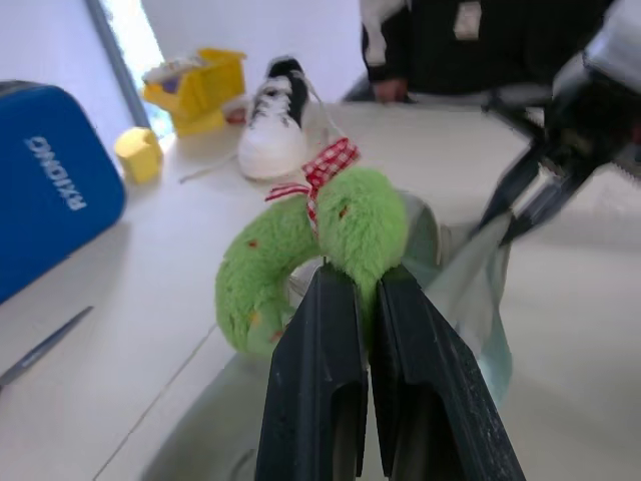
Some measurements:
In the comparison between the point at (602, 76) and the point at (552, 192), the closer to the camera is the point at (602, 76).
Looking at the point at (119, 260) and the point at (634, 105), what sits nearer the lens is the point at (634, 105).
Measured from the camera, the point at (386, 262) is 0.084 m away.
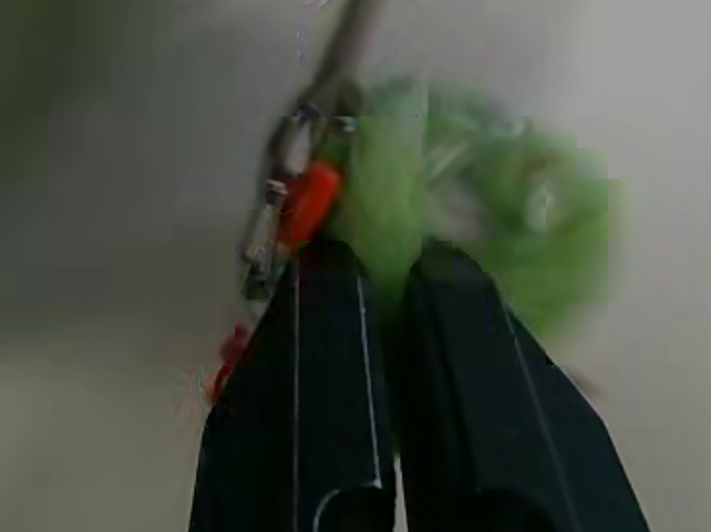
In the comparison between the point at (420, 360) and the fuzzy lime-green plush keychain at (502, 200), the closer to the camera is the point at (420, 360).
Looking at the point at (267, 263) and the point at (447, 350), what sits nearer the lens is the point at (447, 350).
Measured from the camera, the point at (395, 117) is 0.091 m away.
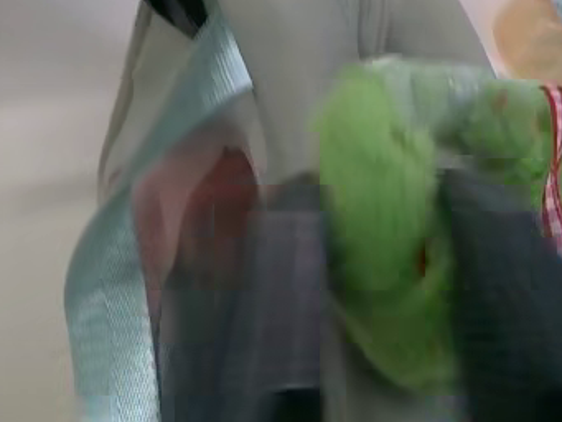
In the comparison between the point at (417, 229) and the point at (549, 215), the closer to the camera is the point at (417, 229).
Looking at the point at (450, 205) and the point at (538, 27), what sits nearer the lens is the point at (450, 205).
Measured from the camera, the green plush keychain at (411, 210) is 0.086 m away.
